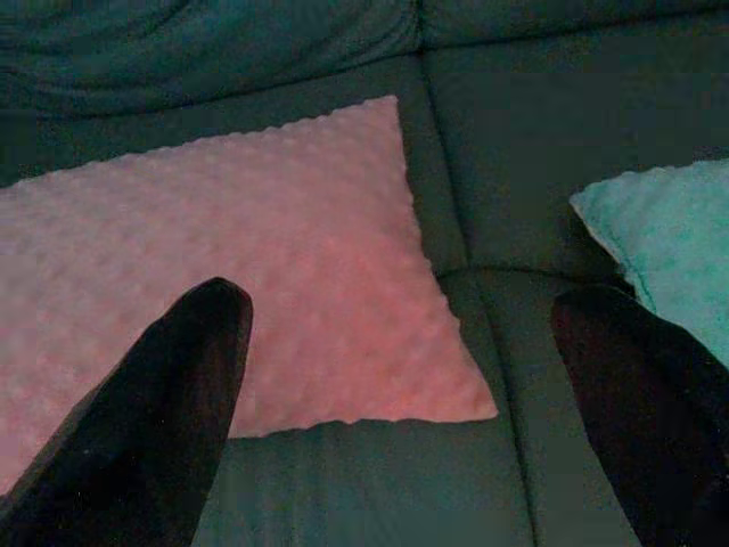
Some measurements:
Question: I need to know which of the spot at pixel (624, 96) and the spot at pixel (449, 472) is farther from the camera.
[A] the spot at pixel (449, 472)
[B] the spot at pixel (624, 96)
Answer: [B]

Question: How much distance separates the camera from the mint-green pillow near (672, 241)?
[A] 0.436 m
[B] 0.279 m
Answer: [B]

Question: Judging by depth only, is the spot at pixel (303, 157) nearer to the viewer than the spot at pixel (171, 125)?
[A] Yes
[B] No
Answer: [A]

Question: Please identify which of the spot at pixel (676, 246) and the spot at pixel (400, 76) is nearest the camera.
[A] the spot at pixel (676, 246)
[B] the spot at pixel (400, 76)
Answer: [A]

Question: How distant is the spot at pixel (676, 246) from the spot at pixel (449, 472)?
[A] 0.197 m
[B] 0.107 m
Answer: [A]

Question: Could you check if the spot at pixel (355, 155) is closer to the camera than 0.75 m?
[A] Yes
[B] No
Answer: [A]

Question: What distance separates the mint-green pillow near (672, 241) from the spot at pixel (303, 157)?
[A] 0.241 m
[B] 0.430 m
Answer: [A]

